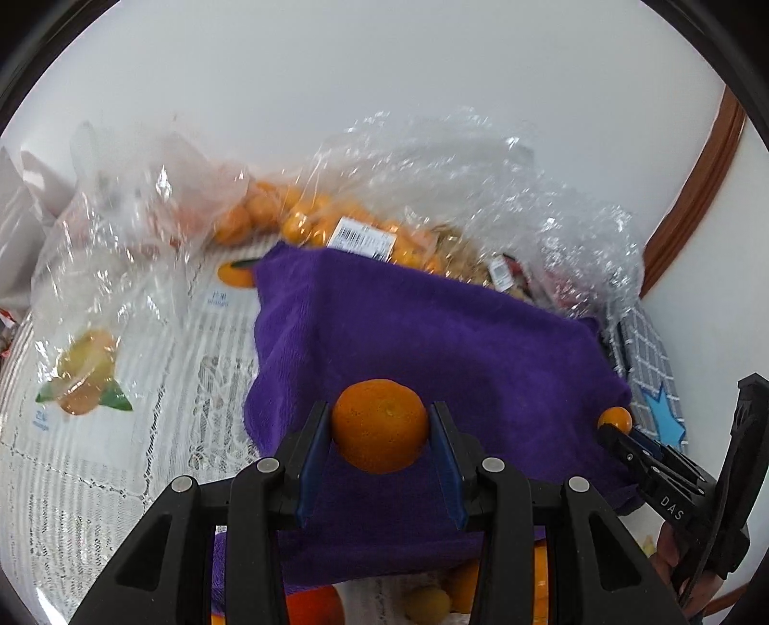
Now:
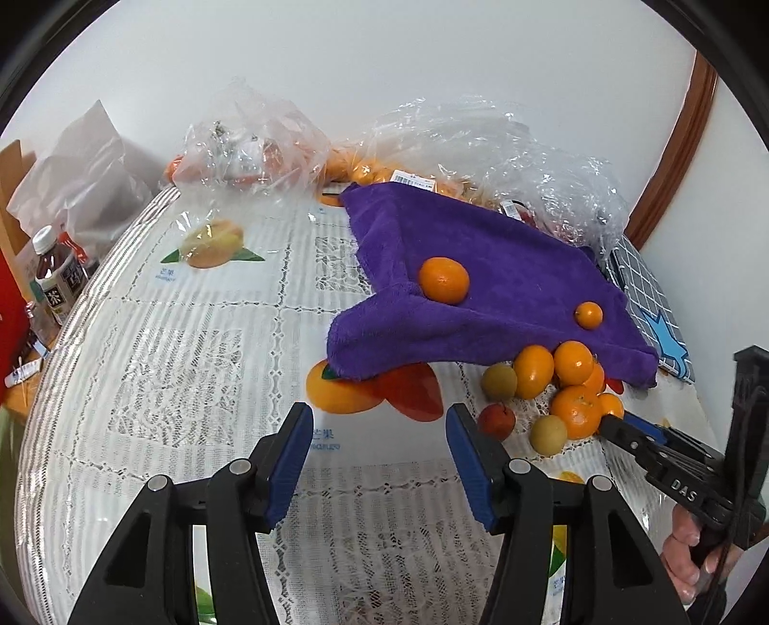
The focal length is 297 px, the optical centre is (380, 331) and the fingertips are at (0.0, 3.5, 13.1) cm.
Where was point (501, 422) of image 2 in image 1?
out of view
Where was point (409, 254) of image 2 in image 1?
[328, 383]
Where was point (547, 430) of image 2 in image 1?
out of view
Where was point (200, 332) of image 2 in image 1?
[76, 518]
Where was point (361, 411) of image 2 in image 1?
out of view
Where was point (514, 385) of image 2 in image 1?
[446, 609]
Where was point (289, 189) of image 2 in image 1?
[183, 265]
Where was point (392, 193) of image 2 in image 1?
[314, 281]
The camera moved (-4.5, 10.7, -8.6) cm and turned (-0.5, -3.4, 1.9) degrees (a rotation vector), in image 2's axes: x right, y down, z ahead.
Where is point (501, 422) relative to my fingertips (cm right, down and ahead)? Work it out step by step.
In image 1: out of view, so can't triangulate
Depth by eye ≈ 15.7 cm
Right of the camera ≈ 7.1 cm
Down from the camera ≈ 5.3 cm
Offset = (right, down, depth) - fingertips = (7.1, 5.3, 15.7) - (0.0, 3.5, 13.1) = (7.1, 1.8, 2.6) cm
Between the fingers? no
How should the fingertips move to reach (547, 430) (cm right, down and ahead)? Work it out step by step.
In image 1: out of view, so can't triangulate
Depth by eye ≈ 16.0 cm
Right of the camera ≈ 10.6 cm
Down from the camera ≈ 6.3 cm
Offset = (right, down, depth) - fingertips = (10.6, 6.3, 16.0) - (0.0, 3.5, 13.1) = (10.6, 2.8, 2.9) cm
Between the fingers? no
